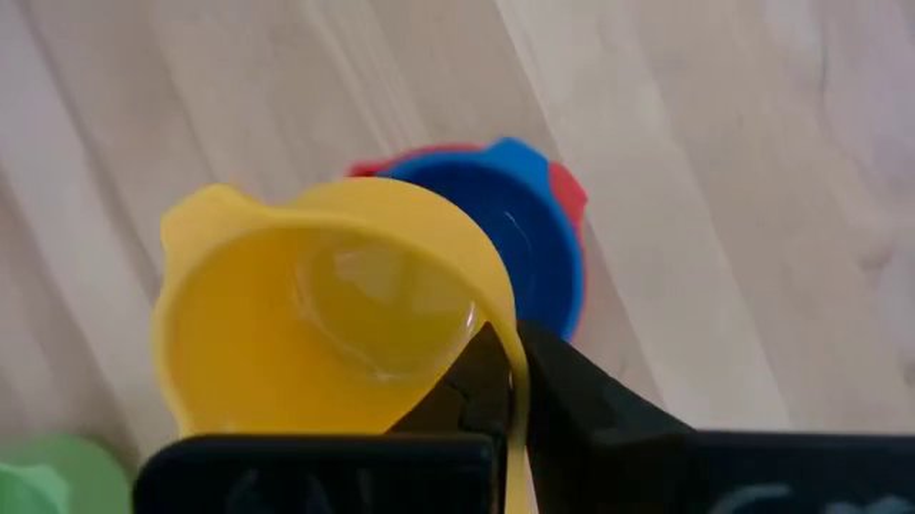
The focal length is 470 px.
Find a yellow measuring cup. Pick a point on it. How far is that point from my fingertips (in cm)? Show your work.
Where the fingertips would meet: pixel (503, 340), depth ~ 10.9 cm
Yellow measuring cup: pixel (332, 293), depth ~ 12.9 cm
Forward = object depth - fingertip depth = 12.9 - 10.9 = 2.0 cm
Right of the fingertips ~ -4.6 cm
Down from the fingertips ~ -1.0 cm
Distance = sqrt(forward**2 + right**2 + down**2) = sqrt(2.0**2 + (-4.6)**2 + (-1.0)**2) = 5.1 cm
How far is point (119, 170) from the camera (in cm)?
20.5
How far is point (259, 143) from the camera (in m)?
0.200
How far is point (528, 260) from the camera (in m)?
0.185
